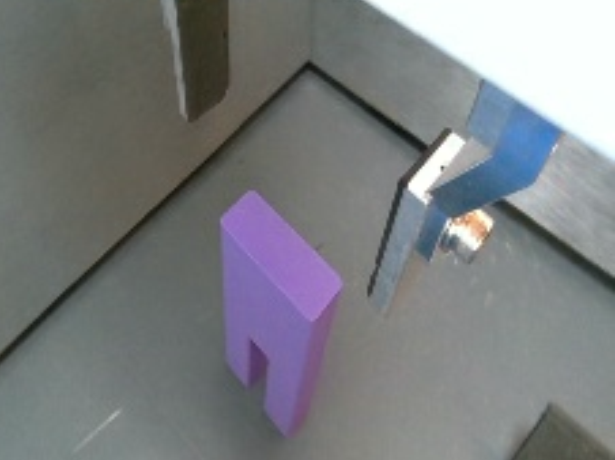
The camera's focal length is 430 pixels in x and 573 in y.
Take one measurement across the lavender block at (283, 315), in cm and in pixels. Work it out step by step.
Physical size: about 9.9 cm
Opposite edges: (279, 215), (288, 432)
Size in the image = sqrt((288 - 279)^2 + (432 - 215)^2) = 217 px
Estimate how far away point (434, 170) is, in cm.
10.8
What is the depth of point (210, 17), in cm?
14.8
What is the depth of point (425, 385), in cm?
25.9
